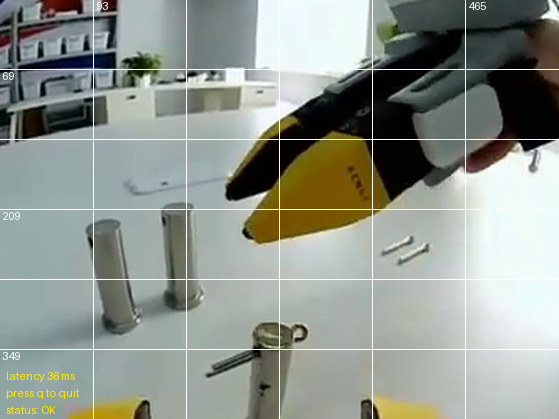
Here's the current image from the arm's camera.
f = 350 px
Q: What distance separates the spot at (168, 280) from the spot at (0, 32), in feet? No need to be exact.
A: 18
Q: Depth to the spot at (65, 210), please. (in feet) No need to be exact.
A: 1
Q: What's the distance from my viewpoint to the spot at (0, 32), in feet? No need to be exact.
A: 11
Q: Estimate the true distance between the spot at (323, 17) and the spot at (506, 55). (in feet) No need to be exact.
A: 12
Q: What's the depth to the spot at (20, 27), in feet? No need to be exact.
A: 11
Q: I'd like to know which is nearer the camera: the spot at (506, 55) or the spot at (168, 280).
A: spot at (506, 55)
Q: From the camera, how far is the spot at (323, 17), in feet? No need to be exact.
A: 11
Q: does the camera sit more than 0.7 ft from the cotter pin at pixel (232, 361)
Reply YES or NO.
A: NO.
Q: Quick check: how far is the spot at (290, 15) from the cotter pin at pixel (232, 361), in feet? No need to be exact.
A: 14
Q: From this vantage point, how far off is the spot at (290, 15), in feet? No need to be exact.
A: 12
